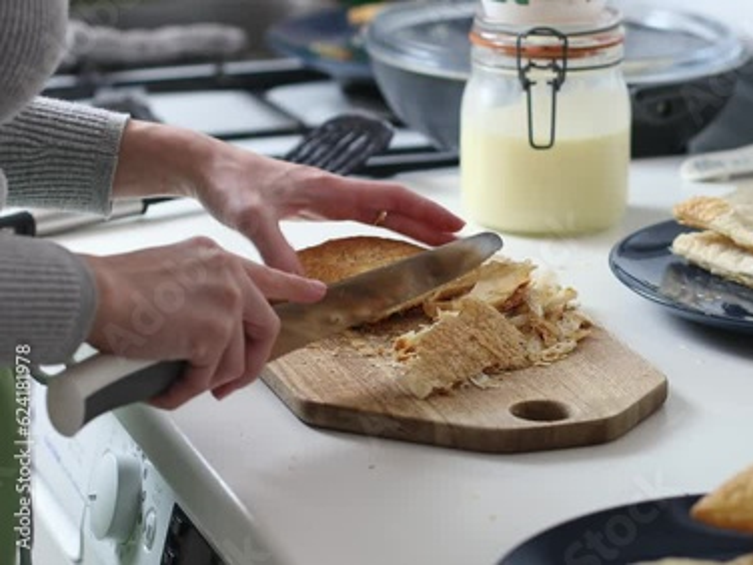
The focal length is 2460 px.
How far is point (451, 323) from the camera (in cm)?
140.5
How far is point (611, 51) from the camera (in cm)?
163.9
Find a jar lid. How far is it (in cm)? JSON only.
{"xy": [549, 43], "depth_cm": 162.2}
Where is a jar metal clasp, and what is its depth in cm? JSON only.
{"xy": [553, 81], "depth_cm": 162.2}
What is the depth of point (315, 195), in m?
1.499
